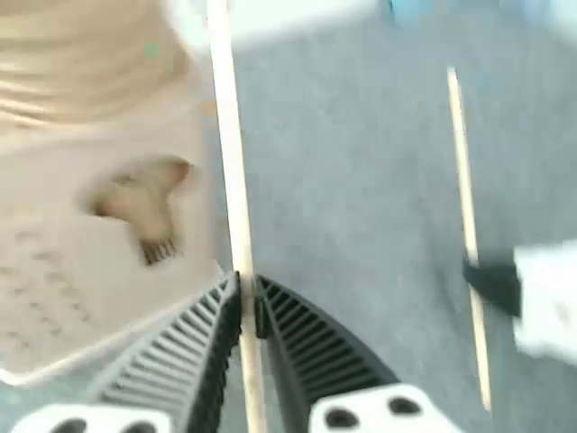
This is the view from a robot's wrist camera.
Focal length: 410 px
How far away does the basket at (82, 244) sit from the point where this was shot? 177 mm
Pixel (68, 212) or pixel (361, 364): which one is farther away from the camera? pixel (68, 212)
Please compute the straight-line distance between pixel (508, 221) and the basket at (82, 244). 310 mm
